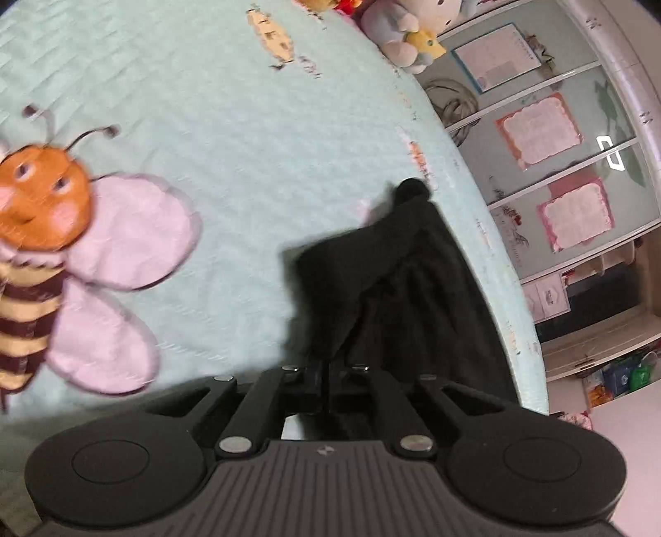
From the viewpoint of this photo, the pale green quilted bedspread at (247, 165) is 18 centimetres away.
The point at (251, 73) lies at roughly 22 centimetres from the camera.
The range from the camera to the point at (95, 347) is 8 centimetres.
As for the point at (161, 370) and the point at (183, 158), the farther away is the point at (183, 158).
